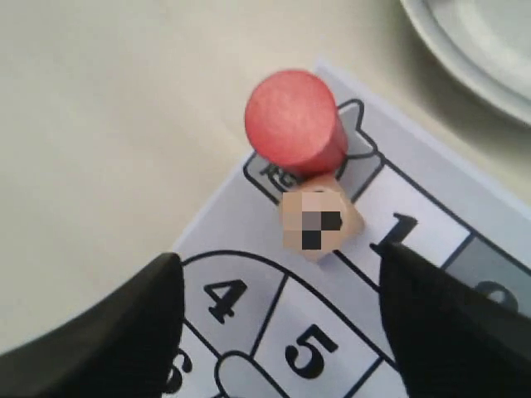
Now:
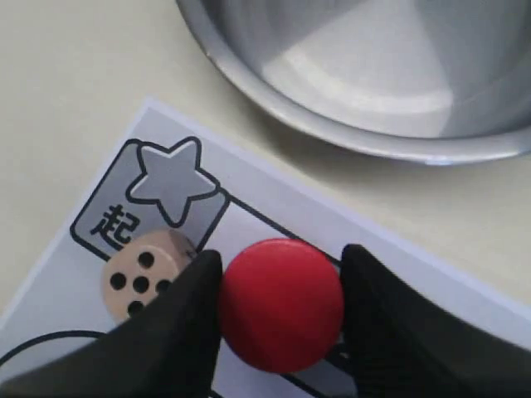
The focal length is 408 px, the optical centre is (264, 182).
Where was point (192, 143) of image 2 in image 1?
[356, 105]
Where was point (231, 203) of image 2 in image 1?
[386, 166]
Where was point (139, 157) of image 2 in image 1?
hidden
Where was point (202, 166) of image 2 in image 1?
[362, 127]
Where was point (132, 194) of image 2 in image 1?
hidden
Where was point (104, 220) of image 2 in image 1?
[271, 165]
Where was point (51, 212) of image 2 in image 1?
[228, 152]
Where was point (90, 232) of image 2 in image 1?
[260, 173]
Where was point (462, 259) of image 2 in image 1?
out of view
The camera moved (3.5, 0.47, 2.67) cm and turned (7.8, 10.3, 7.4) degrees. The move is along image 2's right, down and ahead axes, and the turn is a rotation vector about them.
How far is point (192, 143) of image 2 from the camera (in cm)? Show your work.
In image 1: (356, 105)
Lens distortion: small
With the camera's turn undone = (356, 105) rotated by (-7.8, -10.3, -7.4) degrees = (274, 156)
Shift in x = 274 - 192 = 82 px
Pixels from centre = 274 - 264 = 10 px
Depth = (focal length * move right - pixels from centre * move ahead) / shift = (408 * 3.5 - 10 * 2.67) / 82 = (1428 - 26.7) / 82 = 1401.3 / 82 = 17.1 cm
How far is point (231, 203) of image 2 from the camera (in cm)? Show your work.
In image 1: (386, 166)
Lens distortion: small
With the camera's turn undone = (386, 166) rotated by (-7.8, -10.3, -7.4) degrees = (310, 211)
Shift in x = 310 - 231 = 79 px
Pixels from centre = 310 - 264 = 46 px
Depth = (focal length * move right - pixels from centre * move ahead) / shift = (408 * 3.5 - 46 * 2.67) / 79 = (1428 - 122.82) / 79 = 1305.18 / 79 = 16.5 cm
